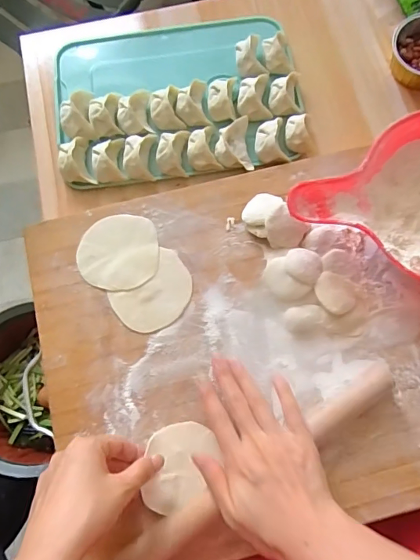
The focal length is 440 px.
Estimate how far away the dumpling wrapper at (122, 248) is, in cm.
44.5
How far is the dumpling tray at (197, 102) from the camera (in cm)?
50.5
